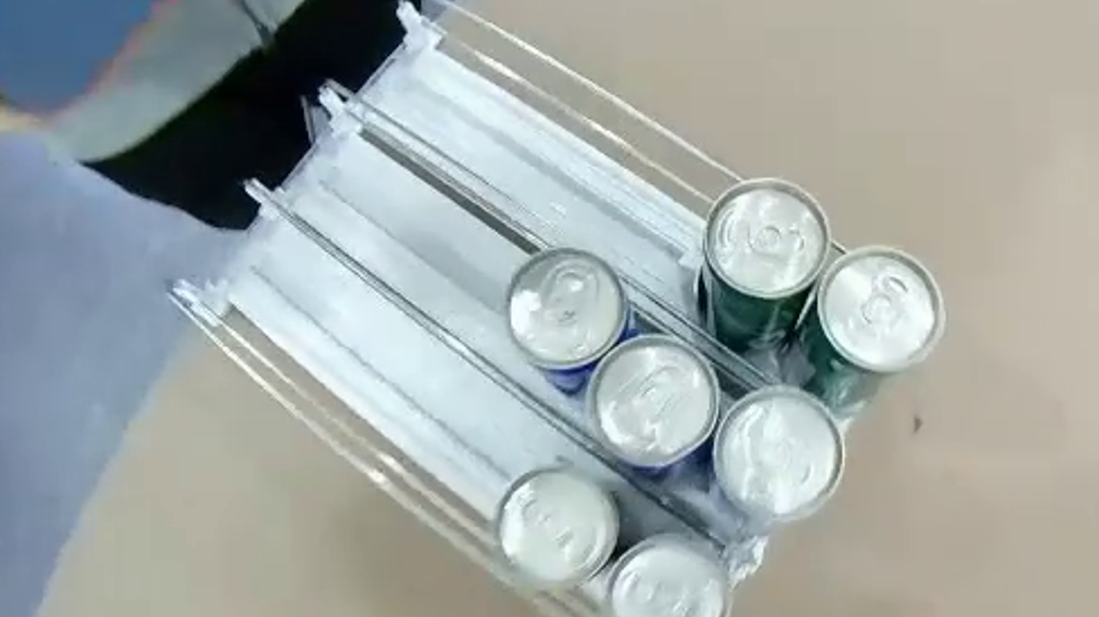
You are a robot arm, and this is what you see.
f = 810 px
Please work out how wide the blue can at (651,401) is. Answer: approximately 5.0 cm
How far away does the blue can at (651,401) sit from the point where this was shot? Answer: approximately 31.7 cm
